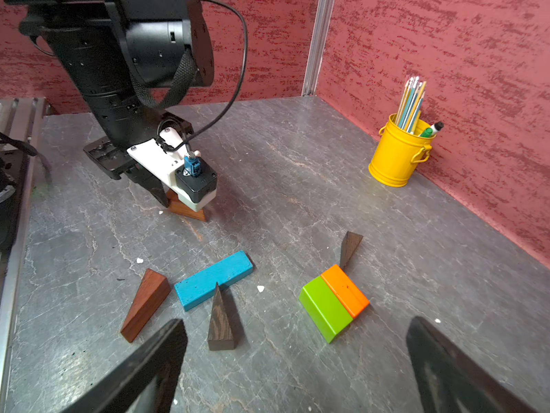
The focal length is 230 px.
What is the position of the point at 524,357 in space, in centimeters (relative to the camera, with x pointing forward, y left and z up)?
(27.6, -32.1, -18.1)

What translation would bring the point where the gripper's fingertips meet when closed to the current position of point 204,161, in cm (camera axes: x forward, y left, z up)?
(14.7, 8.0, 9.2)

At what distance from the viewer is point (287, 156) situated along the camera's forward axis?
51.9cm

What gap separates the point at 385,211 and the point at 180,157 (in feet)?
1.202

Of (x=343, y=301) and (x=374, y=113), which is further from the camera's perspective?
(x=374, y=113)

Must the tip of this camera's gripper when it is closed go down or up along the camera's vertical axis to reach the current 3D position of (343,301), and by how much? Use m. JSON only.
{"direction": "down", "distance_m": 0.056}

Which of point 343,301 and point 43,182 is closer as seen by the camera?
point 343,301

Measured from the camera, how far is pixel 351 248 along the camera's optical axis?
0.327 m

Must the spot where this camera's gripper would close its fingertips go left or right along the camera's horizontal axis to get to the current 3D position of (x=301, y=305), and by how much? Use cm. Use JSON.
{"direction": "right", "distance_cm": 2.6}

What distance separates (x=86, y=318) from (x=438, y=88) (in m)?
0.700

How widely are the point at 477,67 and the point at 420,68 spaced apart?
116mm

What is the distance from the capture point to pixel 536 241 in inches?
15.95

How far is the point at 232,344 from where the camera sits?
245mm

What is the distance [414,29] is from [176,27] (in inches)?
21.75

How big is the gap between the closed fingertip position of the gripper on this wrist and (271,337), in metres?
0.193

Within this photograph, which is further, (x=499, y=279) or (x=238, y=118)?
(x=238, y=118)

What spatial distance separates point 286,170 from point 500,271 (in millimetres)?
416

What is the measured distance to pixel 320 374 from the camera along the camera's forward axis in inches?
9.74

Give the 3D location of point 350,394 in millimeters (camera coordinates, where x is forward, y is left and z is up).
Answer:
(237, -79, -181)

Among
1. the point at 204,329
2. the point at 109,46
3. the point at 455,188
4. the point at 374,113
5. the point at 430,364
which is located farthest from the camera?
the point at 374,113

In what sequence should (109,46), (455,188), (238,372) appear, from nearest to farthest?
(109,46), (238,372), (455,188)

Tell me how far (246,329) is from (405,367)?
18.6 cm

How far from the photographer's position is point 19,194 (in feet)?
1.182

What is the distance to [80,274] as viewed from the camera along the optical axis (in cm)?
29.5

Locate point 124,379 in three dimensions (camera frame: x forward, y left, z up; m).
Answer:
(0.068, 0.041, -0.044)

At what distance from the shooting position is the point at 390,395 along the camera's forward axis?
0.786 feet

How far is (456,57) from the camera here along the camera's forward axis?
1.443ft
